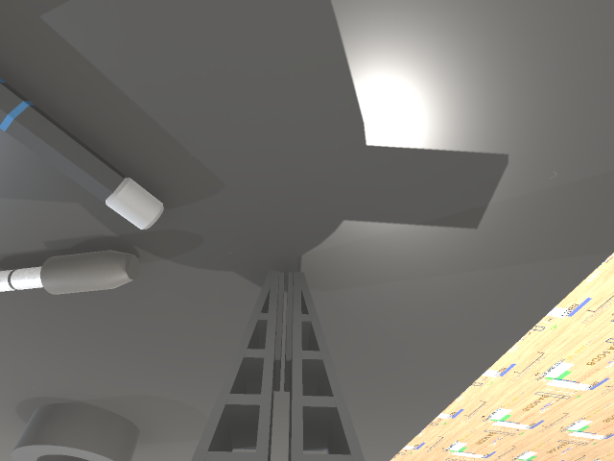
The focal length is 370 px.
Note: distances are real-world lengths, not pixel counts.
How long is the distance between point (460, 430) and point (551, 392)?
466 millimetres

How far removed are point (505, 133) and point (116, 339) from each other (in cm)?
14.7

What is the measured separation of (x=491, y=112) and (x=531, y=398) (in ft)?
6.054

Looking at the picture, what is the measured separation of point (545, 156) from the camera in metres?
0.089

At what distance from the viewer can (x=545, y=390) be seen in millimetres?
1503

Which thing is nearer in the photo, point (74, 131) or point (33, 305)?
point (74, 131)

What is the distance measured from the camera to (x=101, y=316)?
133mm

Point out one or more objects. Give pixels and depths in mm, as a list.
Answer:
- plug (62, 275): 104 mm
- pencil (15, 114): 76 mm

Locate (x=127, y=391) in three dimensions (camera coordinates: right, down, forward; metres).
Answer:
(-0.084, 0.075, 0.170)

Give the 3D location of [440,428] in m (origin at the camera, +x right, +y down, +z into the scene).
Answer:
(0.620, 0.926, 1.758)

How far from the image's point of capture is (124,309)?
13.0 centimetres

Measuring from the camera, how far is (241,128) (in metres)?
0.085

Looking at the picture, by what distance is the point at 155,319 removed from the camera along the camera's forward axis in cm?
13.3

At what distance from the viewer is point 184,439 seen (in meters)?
0.206

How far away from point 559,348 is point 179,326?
5.032 ft

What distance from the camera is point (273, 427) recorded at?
0.193 meters
